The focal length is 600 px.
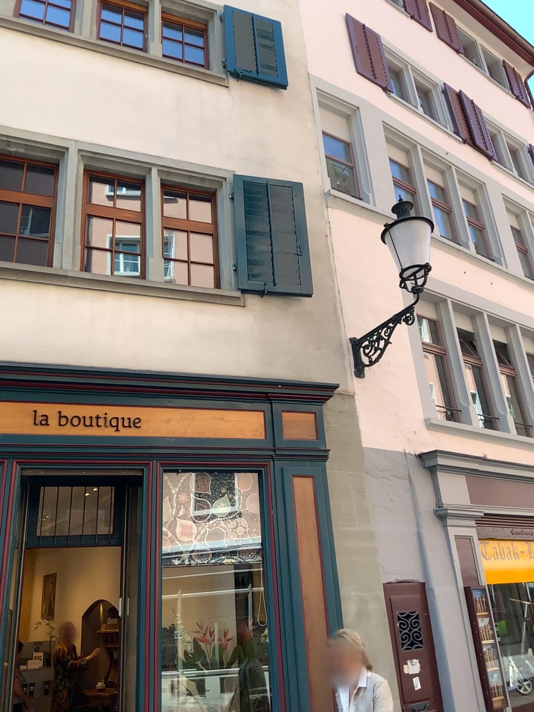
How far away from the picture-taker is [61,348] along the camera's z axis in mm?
4734

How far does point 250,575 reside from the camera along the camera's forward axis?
15.7 feet

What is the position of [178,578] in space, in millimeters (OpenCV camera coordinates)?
(-699, 1741, 4617)

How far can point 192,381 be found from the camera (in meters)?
4.92

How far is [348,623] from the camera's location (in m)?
4.80

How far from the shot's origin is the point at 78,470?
14.7ft

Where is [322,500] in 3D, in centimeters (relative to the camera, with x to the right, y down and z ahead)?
(46, 122, 497)

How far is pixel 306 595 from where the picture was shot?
4.64 metres

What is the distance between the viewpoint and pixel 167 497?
15.3 ft

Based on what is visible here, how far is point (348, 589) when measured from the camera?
16.1 ft

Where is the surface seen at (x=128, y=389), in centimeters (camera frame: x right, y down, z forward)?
(-112, 28, 475)

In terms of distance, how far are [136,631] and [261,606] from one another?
3.27ft

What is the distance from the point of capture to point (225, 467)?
193 inches

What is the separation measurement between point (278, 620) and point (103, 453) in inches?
72.5
